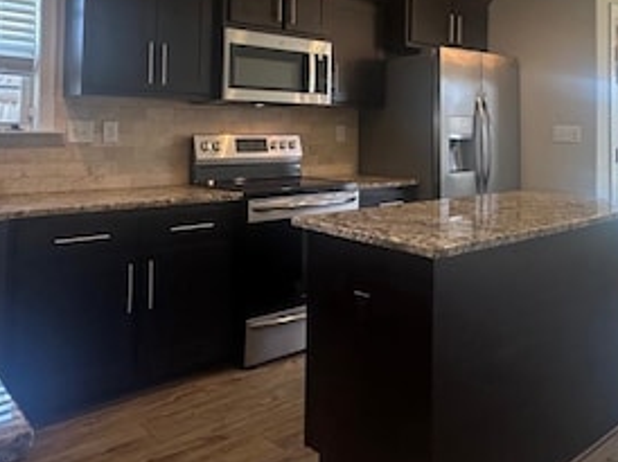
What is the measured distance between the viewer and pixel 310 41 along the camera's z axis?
11.8 feet

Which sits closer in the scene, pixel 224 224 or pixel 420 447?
pixel 420 447

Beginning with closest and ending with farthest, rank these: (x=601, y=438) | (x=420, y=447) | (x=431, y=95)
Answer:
(x=420, y=447) < (x=601, y=438) < (x=431, y=95)

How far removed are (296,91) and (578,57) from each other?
6.56ft

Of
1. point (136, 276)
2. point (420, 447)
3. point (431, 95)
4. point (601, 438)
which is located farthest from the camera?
point (431, 95)

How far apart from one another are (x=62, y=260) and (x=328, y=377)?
1.28 meters

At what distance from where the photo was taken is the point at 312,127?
415 centimetres

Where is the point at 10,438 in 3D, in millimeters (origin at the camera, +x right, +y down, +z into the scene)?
(-308, 206, 745)

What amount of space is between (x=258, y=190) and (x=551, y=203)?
152cm

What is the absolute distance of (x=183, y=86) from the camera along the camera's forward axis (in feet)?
10.7

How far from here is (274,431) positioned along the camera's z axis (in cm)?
272

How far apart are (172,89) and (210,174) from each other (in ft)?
1.98

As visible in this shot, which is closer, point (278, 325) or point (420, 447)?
point (420, 447)

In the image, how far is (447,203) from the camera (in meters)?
2.49

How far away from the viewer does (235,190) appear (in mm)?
3237

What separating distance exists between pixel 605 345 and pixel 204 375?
191 centimetres

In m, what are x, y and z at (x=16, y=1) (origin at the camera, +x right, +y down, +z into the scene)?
(-1.45, -1.18, 3.05)

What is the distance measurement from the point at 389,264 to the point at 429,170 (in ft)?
6.76

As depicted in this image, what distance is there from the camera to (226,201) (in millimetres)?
3156

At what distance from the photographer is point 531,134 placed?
4.24 m

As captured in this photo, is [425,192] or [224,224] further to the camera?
[425,192]

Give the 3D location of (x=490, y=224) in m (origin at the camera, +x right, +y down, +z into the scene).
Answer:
(0.63, -0.03, 2.02)

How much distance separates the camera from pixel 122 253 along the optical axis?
2.91 m
